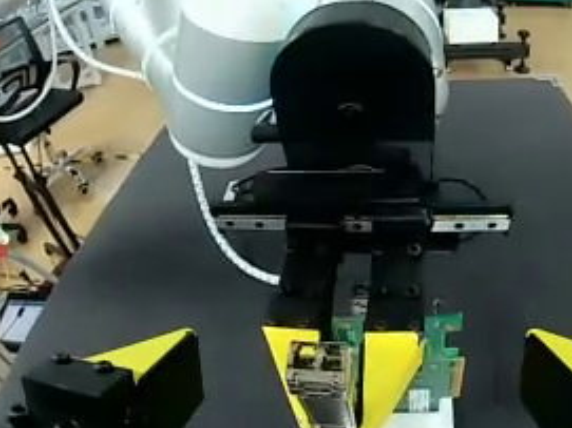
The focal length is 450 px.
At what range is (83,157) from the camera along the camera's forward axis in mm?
2470

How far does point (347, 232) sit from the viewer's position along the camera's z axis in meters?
0.192

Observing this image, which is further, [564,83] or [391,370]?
[564,83]

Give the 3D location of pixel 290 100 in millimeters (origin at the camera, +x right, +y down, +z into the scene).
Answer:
(1, -48, 186)

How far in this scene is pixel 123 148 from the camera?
8.051 ft

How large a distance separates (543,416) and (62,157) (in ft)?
8.848

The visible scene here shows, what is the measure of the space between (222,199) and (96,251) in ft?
0.601

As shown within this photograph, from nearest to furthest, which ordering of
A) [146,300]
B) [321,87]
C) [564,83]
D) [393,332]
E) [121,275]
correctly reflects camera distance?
[393,332] → [321,87] → [146,300] → [121,275] → [564,83]

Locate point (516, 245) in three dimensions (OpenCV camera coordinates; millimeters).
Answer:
(227, 35, 402)

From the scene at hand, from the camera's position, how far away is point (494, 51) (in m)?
1.982

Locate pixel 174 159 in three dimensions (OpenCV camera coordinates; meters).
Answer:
(-0.174, -0.081, 0.671)

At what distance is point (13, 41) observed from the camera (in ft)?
6.782

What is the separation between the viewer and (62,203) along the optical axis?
2168mm

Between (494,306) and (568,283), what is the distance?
0.078m

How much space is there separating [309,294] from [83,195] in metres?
2.285

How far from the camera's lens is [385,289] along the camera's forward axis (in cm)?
16.3

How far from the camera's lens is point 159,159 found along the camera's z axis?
68.1 cm

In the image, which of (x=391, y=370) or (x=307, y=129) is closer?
(x=391, y=370)

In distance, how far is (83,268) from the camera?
0.525 metres

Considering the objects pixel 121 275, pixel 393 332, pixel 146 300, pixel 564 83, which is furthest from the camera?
pixel 564 83

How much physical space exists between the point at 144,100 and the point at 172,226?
263.9cm

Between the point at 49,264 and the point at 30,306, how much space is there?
0.823 metres

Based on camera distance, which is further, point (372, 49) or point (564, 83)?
point (564, 83)
